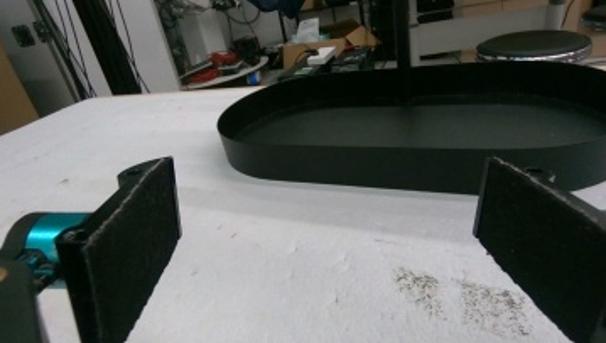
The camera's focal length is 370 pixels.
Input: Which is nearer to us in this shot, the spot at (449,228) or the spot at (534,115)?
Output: spot at (449,228)
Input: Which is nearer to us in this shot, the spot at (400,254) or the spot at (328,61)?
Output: spot at (400,254)
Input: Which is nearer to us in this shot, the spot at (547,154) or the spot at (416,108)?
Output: spot at (547,154)
